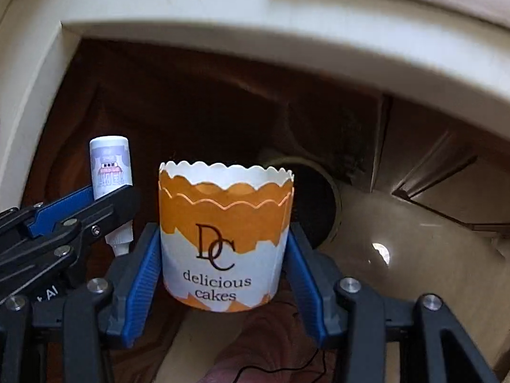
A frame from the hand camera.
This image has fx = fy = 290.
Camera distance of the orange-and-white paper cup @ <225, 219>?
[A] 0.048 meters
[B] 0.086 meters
B
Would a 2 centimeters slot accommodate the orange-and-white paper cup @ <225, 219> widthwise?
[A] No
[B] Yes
A
